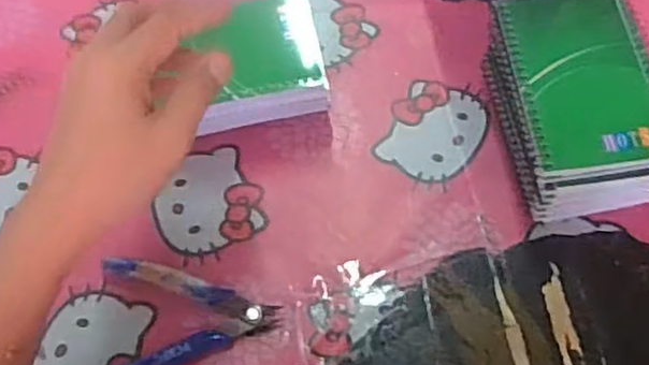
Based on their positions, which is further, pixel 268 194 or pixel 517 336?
pixel 268 194

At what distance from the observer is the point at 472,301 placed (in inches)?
19.08

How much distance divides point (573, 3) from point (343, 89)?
17.9 centimetres

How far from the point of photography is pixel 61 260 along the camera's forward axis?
37.9 cm

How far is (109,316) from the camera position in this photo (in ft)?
1.63

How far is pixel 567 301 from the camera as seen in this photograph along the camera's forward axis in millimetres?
482

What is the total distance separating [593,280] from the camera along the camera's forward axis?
0.48 meters

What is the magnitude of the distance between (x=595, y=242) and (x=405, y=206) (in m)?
0.13

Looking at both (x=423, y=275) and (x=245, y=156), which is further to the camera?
(x=245, y=156)

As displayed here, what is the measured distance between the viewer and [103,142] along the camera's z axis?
0.37m

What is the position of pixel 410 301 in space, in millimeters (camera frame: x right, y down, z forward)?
(57, 78, 486)

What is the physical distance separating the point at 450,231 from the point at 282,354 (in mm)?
139

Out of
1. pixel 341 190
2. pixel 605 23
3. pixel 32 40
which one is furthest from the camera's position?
pixel 32 40

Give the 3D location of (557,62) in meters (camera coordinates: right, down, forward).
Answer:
(0.149, -0.077, 0.462)

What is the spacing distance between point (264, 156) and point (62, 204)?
194mm

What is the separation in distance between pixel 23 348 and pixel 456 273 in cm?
26.3

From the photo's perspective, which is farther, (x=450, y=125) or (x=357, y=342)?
(x=450, y=125)

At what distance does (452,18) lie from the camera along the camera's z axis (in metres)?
0.58

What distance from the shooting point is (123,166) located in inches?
14.80

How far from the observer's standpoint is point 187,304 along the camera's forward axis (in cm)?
49.5

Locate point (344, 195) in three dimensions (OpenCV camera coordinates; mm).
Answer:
(14, 9, 524)

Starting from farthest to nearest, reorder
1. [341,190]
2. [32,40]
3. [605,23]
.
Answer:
[32,40], [341,190], [605,23]

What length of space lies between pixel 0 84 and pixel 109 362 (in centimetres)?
24.6
